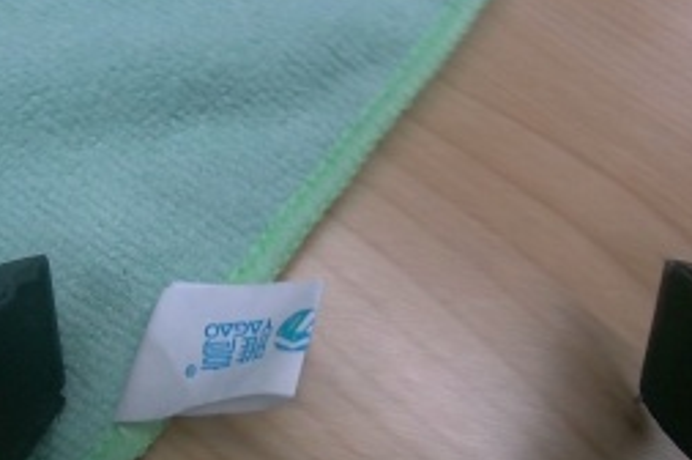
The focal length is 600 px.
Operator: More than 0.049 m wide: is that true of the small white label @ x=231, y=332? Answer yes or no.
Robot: no
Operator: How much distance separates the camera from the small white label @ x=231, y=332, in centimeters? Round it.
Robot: 10 cm
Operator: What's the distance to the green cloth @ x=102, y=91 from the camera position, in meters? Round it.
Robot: 0.12 m
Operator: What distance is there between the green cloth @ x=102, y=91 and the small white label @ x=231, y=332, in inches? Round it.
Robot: 2 in
